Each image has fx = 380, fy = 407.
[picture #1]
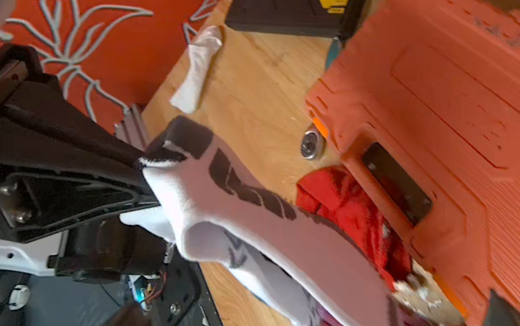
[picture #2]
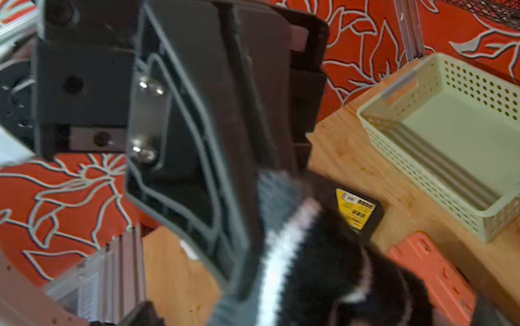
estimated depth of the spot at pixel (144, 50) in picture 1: 73.4 cm.
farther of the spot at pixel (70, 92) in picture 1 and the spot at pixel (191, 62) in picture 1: The spot at pixel (70, 92) in picture 1.
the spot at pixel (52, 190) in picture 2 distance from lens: 78.9 cm.
